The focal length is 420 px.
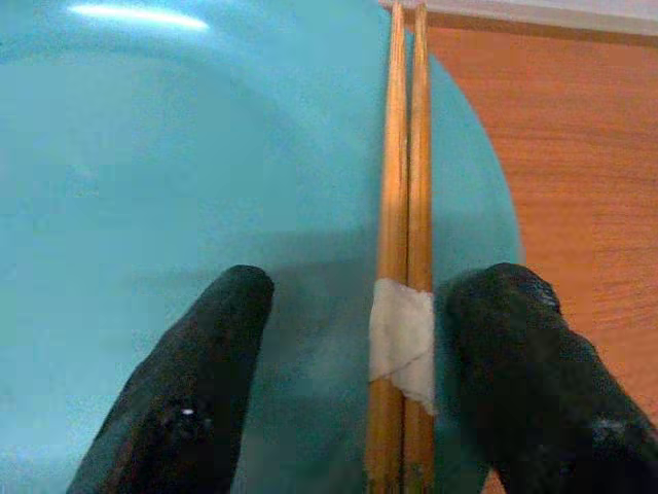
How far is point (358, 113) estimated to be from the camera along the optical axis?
0.445ft

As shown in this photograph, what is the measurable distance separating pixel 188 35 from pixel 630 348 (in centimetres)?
18.5

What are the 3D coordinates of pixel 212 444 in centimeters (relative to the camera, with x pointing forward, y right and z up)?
(6.4, -1.8, -3.1)

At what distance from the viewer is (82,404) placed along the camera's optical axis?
93mm

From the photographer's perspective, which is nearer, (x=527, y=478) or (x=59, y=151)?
(x=527, y=478)

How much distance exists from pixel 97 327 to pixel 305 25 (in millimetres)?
117

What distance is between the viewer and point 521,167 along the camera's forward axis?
16.8 centimetres

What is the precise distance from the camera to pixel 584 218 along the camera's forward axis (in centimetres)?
16.1

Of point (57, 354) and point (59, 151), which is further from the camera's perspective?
point (59, 151)

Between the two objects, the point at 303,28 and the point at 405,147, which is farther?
the point at 303,28

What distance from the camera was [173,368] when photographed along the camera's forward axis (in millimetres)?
65

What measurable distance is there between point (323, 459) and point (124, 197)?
3.46 inches

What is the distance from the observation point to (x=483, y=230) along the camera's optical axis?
0.370ft

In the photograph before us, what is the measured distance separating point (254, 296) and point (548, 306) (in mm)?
62

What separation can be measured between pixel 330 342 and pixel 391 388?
25 millimetres

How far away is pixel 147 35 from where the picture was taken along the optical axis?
5.64 inches

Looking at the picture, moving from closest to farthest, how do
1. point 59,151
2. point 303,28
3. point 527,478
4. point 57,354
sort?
point 527,478 < point 57,354 < point 59,151 < point 303,28

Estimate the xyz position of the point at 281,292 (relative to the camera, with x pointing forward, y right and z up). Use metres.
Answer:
(0.110, -0.013, -0.013)

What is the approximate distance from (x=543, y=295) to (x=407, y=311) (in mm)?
30

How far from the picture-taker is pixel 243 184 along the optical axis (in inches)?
4.91

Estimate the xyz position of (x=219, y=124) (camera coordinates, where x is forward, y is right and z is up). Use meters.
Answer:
(0.134, -0.036, 0.039)

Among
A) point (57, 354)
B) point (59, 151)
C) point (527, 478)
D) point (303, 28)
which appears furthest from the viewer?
point (303, 28)

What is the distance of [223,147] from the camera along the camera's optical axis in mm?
130
